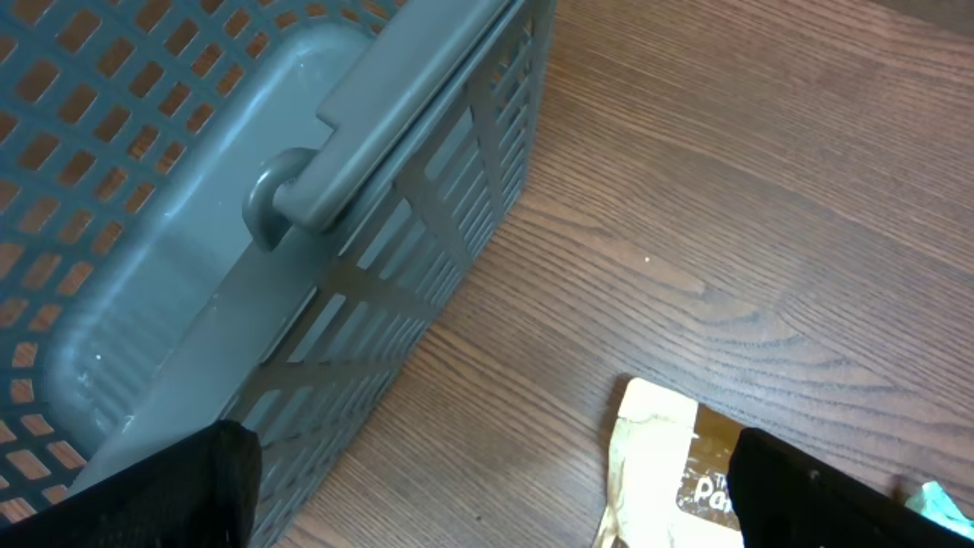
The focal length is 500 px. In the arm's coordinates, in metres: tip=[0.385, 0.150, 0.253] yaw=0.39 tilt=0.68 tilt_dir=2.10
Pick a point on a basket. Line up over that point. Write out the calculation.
Basket: pixel (181, 198)
Spot straight below the gripper: (527, 403)
Error right in the picture: about -0.264 m
Error up in the picture: about 0.151 m
Picture right, in the arm's axes = (cos(yaw), sin(yaw)) = (cos(0.39), sin(0.39)) = (0.925, 0.380)
Picture up, in the arm's axes = (-sin(yaw), cos(yaw)) = (-0.380, 0.925)
Move = error right * picture right + error up * picture up = -0.264 * (0.925, 0.380) + 0.151 * (-0.380, 0.925) = (-0.302, 0.039) m
Goal = tip + move = (0.385, 0.150) + (-0.302, 0.039) = (0.083, 0.189) m
Distance to move = sqrt((-0.302)^2 + 0.039^2) = 0.305 m
Lined up to begin with (within 0.02 m)? 0.305 >= 0.02, so no
